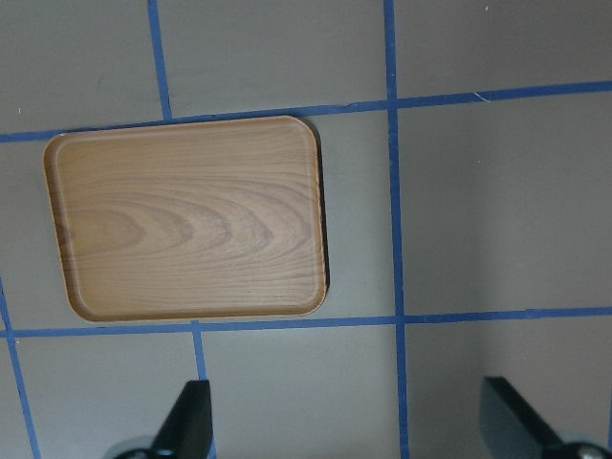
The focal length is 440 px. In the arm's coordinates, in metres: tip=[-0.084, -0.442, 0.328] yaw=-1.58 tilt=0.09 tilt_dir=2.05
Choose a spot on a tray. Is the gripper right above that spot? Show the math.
Tray: pixel (185, 220)
Spot straight below the gripper: (345, 234)
Offset right in the image ≈ -0.183 m
Offset up in the image ≈ 0.018 m
Image right, in the arm's axes = (cos(yaw), sin(yaw)) = (cos(-1.58), sin(-1.58)) = (-0.009, -1.000)
Image up, in the arm's axes = (-sin(yaw), cos(yaw)) = (1.000, -0.009)
Move = offset right × image right + offset up × image up = -0.183 × (-0.009, -1.000) + 0.018 × (1.000, -0.009) = (0.020, 0.183) m
Target = tip + move = (-0.084, -0.442) + (0.020, 0.183) = (-0.064, -0.259) m
Distance to move = √(0.020² + 0.183²) = 0.184 m
Lined up (within 0.02 m)? 0.184 ≥ 0.02, so no
